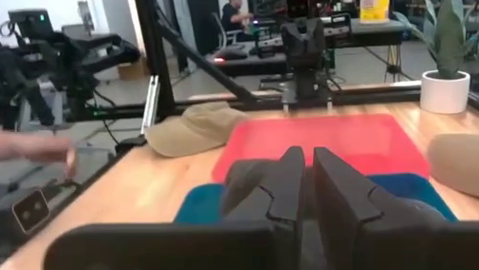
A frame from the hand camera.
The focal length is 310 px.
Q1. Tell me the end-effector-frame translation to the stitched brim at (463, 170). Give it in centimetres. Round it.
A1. right by 23 cm, down by 17 cm, forward by 26 cm

